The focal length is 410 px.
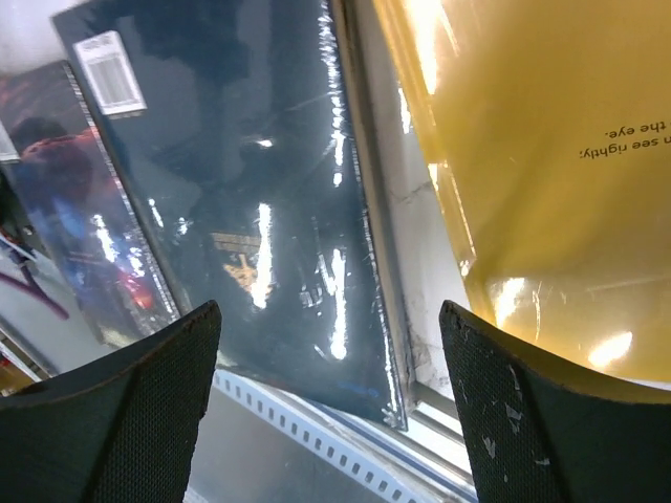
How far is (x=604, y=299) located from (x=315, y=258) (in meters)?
0.10

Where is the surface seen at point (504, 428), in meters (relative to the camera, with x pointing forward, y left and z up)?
(0.094, -0.040, -0.041)

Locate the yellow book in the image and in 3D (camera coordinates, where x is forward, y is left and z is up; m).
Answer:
(545, 157), at (0.111, -0.058, 0.026)

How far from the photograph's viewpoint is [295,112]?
14.4 cm

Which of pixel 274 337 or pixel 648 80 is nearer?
pixel 648 80

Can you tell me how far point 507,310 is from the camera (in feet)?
0.48

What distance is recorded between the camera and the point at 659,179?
100 millimetres

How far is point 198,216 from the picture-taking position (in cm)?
20.4

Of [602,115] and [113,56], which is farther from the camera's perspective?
[113,56]

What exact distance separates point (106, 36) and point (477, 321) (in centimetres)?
18.7

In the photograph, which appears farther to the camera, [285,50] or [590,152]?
[285,50]

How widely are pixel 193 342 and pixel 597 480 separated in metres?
0.10

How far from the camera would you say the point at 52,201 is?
10.93 inches

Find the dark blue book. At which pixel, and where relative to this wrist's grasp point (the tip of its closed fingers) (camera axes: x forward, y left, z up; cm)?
[242, 189], offset (2.8, 3.7, 4.8)

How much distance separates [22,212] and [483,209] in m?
0.38

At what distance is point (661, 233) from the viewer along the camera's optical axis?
107mm

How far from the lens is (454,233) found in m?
0.14

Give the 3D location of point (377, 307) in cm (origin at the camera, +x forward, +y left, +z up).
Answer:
(17.3, -1.9, -2.3)

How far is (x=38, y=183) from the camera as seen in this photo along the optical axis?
0.904 ft
